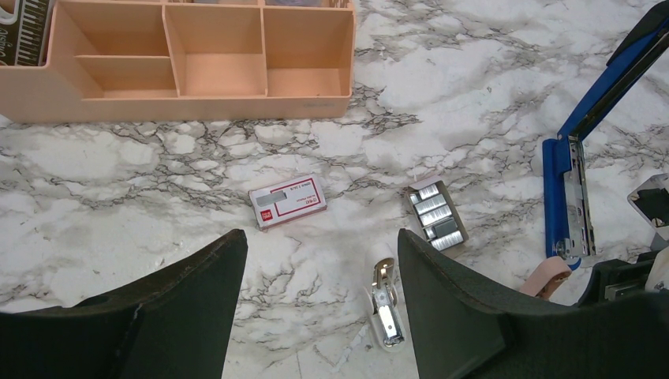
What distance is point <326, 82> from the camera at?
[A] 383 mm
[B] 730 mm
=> A
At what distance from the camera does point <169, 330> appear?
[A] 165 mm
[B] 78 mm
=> B
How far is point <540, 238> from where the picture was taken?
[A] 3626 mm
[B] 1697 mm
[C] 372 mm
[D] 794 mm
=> C
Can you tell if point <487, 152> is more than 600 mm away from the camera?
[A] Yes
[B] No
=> B
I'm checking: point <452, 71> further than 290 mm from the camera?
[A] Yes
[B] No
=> A
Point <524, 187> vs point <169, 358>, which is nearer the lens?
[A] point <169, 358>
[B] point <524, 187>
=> A
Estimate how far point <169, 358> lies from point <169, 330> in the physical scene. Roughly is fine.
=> 7 mm
